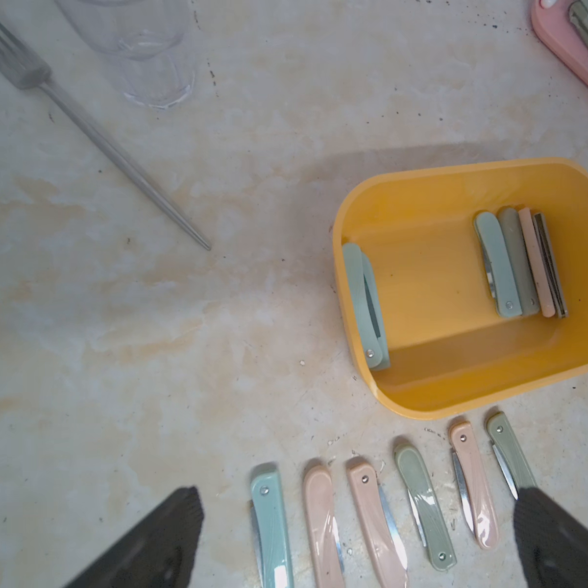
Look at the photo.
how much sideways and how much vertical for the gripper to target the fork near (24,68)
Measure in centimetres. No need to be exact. 24 cm to the left, then 12 cm up
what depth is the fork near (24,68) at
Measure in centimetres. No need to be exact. 25 cm
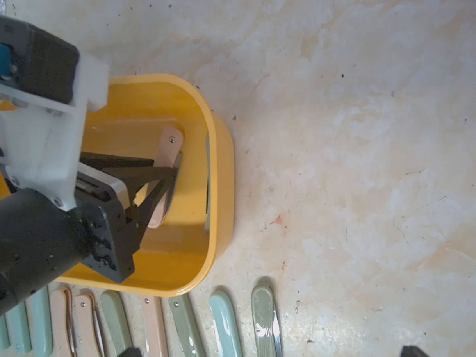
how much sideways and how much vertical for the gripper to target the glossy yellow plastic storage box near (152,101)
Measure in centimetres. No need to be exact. 11 cm to the left, then 5 cm up
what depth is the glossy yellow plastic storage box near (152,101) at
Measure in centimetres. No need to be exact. 24 cm
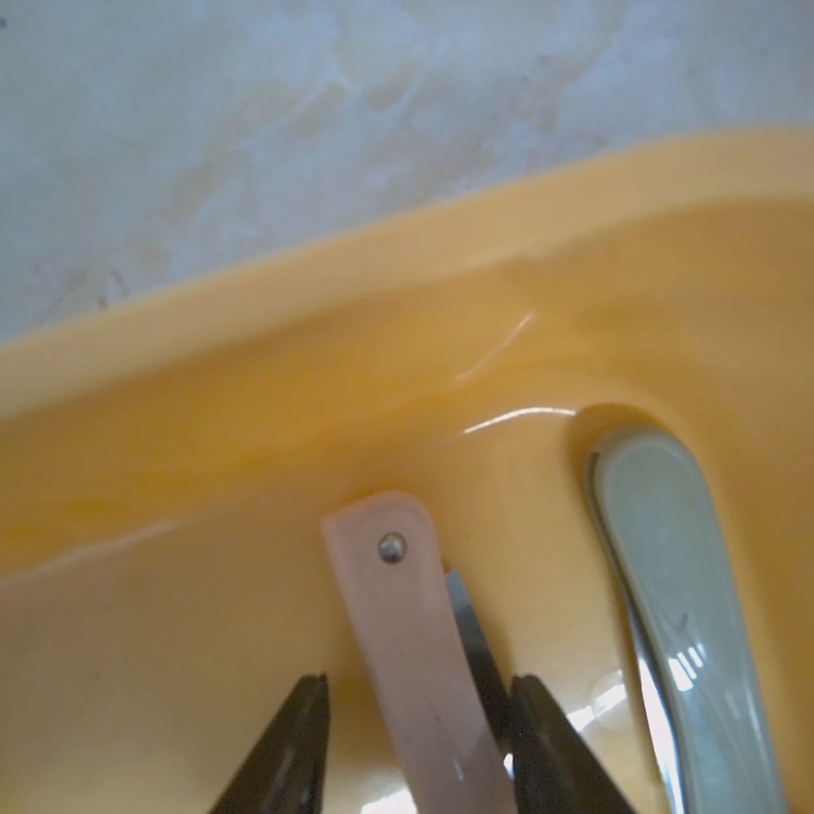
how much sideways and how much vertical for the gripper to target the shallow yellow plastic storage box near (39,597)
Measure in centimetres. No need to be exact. 7 cm to the left, then 2 cm up
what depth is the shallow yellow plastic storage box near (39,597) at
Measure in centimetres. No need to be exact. 9 cm
